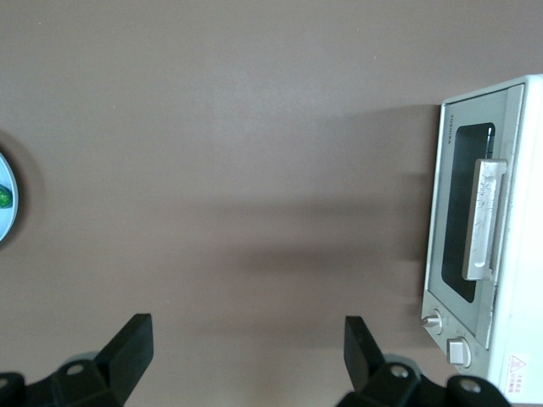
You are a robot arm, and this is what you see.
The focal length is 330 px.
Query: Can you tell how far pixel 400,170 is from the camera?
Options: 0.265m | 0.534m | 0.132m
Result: 0.534m
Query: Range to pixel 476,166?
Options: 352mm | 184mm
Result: 352mm
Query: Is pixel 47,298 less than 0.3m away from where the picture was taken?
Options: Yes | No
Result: No
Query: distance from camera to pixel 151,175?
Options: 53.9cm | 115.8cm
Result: 53.9cm
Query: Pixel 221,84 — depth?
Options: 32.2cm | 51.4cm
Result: 51.4cm
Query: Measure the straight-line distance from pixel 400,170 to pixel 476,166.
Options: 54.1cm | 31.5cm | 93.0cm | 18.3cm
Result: 18.3cm
